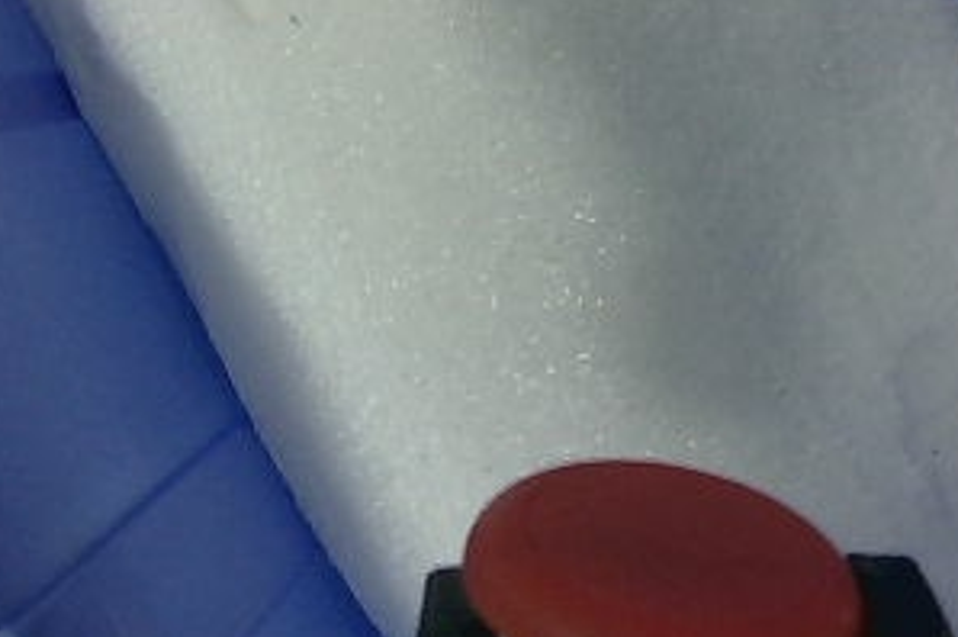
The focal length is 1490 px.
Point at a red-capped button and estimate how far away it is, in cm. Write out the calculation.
Position in the image: (667, 583)
Opposite edges: (464, 558), (859, 608)
Apparent size = sqrt((859 - 464)^2 + (608 - 558)^2) = 398 px
Real size ≈ 3.9 cm
Depth = focal length * real size / apparent size = 1490 * 3.9 / 398 = 14.6 cm
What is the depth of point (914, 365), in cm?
29.9
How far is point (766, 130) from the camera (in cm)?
29.9
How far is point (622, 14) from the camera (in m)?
0.301
